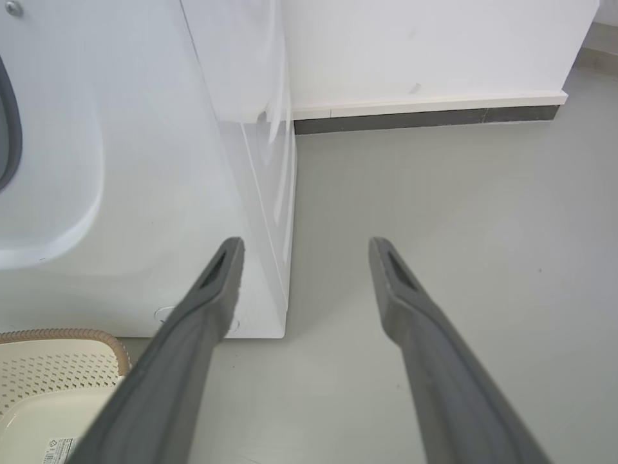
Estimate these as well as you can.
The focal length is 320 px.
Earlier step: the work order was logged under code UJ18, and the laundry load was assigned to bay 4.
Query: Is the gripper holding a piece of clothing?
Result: No, there is nothing between the gripper's fingers.
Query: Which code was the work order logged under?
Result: UJ18
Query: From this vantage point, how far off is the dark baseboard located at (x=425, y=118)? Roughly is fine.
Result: 83 centimetres.
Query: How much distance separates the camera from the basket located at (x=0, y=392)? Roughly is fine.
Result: 42 centimetres.
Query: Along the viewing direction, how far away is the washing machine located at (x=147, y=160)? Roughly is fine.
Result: 22 centimetres.
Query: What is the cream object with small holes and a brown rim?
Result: It is a plastic basket.
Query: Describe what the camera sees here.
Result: A white front-loading washing machine stands on a smooth grey floor beside a white wall with a dark strip along its base. Part of a cream basket with a brown rim shows at the lower left. Two dark gripper fingers reach in from the bottom of the view.
